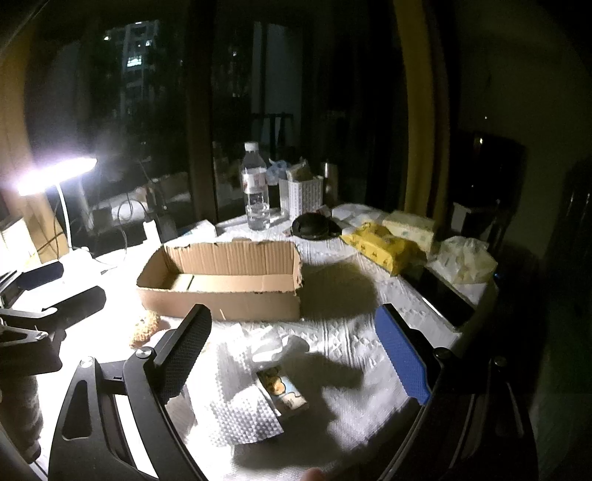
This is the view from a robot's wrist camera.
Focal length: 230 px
The depth of the point at <328, 187> is 25.7 inches.
Along the camera's viewing axis, the point at <229, 312> is 12.0 inches out.
Relative to the camera, the point at <361, 419> sits at a depth of 7.2 inches.
The point at <189, 359> is at a depth of 3.3 inches.
The point at <147, 137> appears at a camera distance of 18.4 inches.
By my estimate, the point at <257, 252> is 15.6 inches from the camera.
From where the picture was taken, the point at <242, 140> is about 23.7 inches away.
